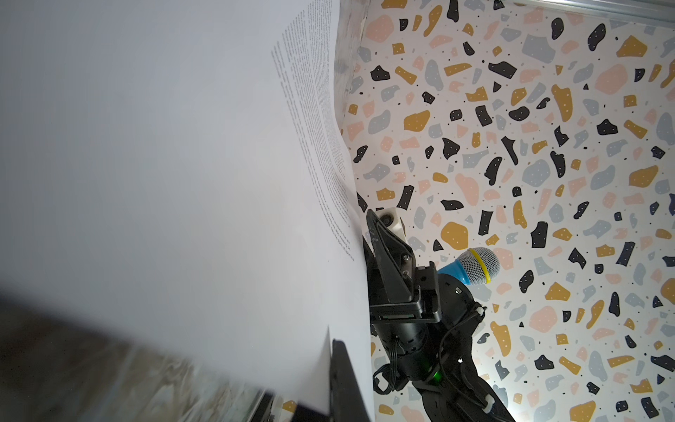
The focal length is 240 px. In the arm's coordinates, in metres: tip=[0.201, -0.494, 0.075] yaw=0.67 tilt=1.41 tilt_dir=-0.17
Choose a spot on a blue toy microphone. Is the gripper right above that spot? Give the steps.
Blue toy microphone: pixel (474, 268)
Where the gripper would land: (187, 318)
Error right in the picture ~ 0.101 m
Error up in the picture ~ -0.233 m, after correcting for the viewing angle (in raw pixels, the point is above the landing spot)
Picture right, in the arm's axes = (cos(yaw), sin(yaw)) = (cos(0.67), sin(0.67)) = (0.784, 0.621)
Picture up, in the arm's axes = (-sin(yaw), cos(yaw)) = (-0.621, 0.784)
Move = error right * picture right + error up * picture up = 0.101 * (0.784, 0.621) + (-0.233) * (-0.621, 0.784) = (0.224, -0.120) m
New position = tip + move = (0.201, -0.494) + (0.224, -0.120) = (0.425, -0.614) m
Distance to move = sqrt(0.224**2 + (-0.120)**2) = 0.254 m
Lined up (within 0.02 m)? 0.254 >= 0.02, so no
